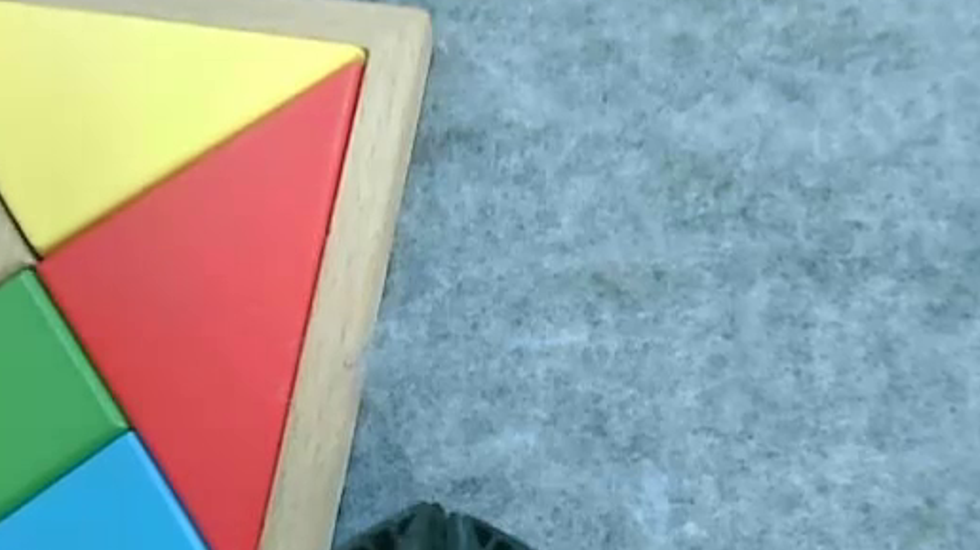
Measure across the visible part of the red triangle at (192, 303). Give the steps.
Actual span ≈ 4.7 cm
Endpoints: (38, 270), (306, 328)
Span in pixels = √((306 − 38)² + (328 − 270)²) = 274 px
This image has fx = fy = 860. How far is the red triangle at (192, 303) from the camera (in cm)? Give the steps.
Distance = focal length × actual span ÷ span in pixels = 860 × 4.7 ÷ 274 = 14.8 cm
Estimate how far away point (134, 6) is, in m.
0.160
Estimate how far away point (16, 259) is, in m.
0.146
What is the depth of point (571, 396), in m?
0.147
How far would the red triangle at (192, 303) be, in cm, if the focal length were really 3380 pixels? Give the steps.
Distance = focal length × actual span ÷ span in pixels = 3380 × 4.7 ÷ 274 = 58.0 cm
